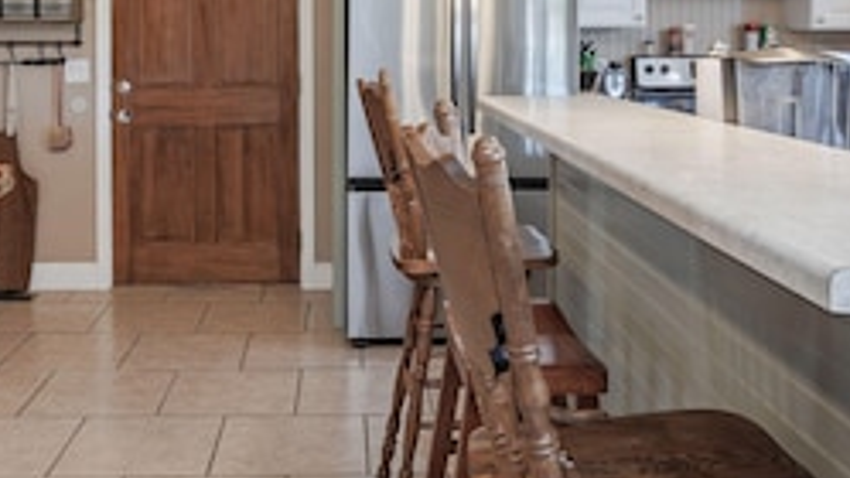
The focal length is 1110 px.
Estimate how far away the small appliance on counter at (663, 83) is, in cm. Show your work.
Edges: (630, 83), (696, 83)
Actual size ≈ 30.6 cm
Size in the image = 696 - 630 = 66 px
Distance from the camera = focal length * actual size / size in the image = 1110 * 30.6 / 66 = 514.6 cm
